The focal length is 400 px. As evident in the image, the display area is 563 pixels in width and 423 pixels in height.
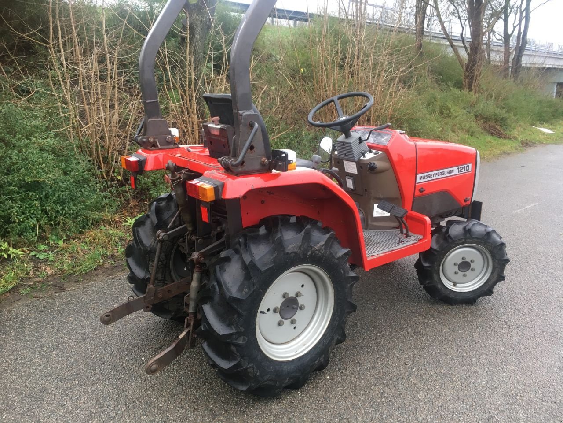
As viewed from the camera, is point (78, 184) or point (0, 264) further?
point (78, 184)

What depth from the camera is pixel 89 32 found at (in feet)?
16.8

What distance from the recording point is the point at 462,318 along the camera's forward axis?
3.00 metres

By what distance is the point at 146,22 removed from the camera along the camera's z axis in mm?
6734

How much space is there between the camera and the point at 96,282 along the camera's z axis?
11.4 ft

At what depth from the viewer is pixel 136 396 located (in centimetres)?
221

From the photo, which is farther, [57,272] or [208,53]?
[208,53]

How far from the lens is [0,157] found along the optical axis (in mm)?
3953

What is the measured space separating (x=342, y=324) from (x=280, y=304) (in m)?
0.40

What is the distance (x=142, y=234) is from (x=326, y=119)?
17.0 ft

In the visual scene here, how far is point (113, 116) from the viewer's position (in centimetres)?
487

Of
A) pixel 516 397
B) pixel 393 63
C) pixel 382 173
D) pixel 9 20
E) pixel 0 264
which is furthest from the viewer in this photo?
pixel 393 63

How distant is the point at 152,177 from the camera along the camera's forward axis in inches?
202

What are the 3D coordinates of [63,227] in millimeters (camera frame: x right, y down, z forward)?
(-2207, 163, 4105)

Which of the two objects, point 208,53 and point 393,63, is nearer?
point 208,53

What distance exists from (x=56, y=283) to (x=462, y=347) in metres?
3.22

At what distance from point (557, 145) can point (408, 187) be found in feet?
40.3

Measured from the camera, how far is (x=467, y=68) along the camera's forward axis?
13781mm

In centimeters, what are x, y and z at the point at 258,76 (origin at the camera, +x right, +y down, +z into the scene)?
(-40, -232, 693)

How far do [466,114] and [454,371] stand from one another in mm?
11607

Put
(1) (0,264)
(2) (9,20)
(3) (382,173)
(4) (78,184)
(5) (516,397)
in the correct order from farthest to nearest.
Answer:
(2) (9,20)
(4) (78,184)
(1) (0,264)
(3) (382,173)
(5) (516,397)

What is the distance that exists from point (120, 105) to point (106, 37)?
2.59 feet

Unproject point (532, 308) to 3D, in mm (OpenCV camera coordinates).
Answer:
(1957, 755, 3150)
